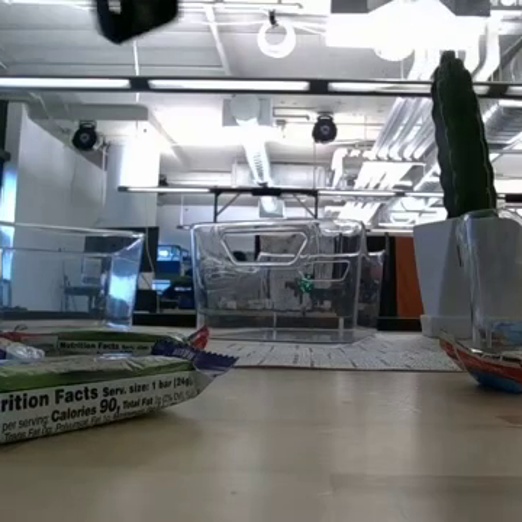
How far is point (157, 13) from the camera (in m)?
0.297
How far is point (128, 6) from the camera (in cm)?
29.7
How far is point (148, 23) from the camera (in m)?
0.295
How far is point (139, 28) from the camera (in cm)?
29.2
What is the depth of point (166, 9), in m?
0.305
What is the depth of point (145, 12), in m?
0.296
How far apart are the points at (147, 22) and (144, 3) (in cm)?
1.1
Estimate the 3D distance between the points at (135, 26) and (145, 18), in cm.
0.9
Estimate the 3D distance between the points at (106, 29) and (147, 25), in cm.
2.5
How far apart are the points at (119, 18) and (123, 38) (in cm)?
1.8
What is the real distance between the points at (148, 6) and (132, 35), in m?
0.022
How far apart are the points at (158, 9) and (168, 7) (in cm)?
0.9
